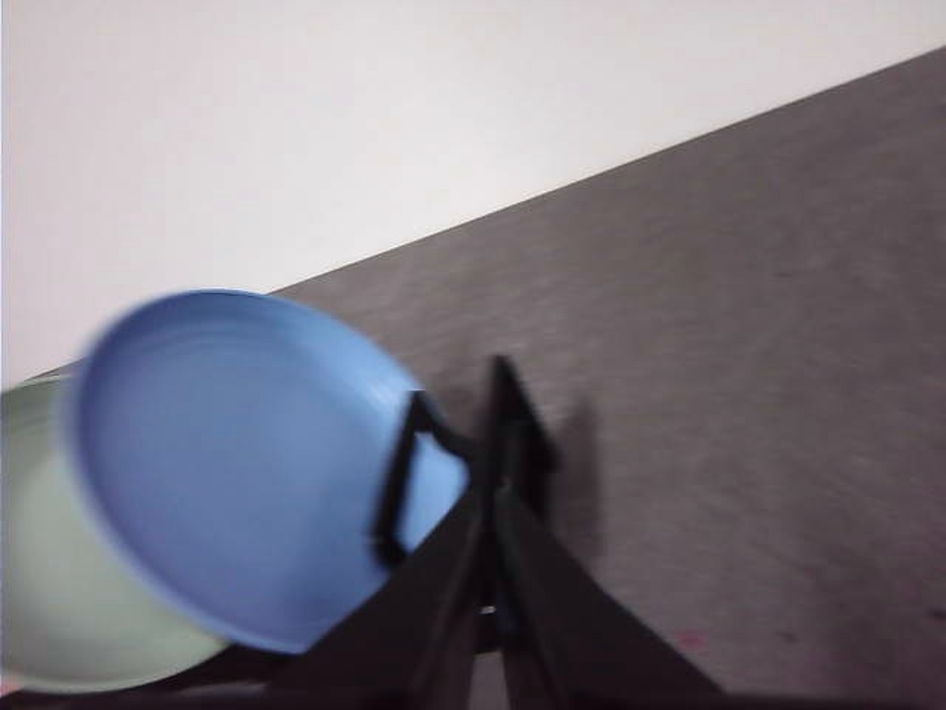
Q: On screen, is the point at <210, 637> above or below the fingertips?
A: Below.
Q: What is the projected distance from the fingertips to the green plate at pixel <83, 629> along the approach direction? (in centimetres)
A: 16.1 cm.
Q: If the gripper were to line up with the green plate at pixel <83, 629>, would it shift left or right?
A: Left.
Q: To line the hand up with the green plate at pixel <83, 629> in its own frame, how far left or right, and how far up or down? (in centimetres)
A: 20.3 cm to the left, 18.0 cm down.
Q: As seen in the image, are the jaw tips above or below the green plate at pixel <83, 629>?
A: Above.
